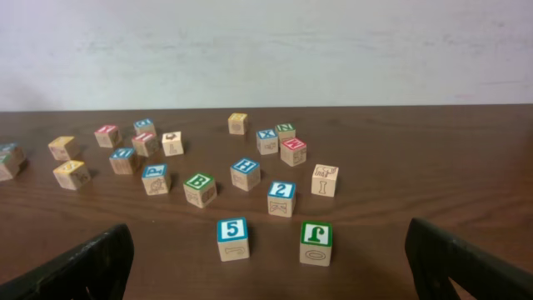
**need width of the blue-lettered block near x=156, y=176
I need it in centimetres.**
Around 3.4 centimetres, I'd say.

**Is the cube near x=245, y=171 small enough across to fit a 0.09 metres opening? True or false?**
true

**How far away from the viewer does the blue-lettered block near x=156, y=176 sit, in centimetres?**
35.9 centimetres from the camera.

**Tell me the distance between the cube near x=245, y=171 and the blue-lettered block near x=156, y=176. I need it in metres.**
About 0.119 metres.

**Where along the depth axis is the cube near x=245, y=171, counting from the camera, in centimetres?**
Roughly 35.9 centimetres.

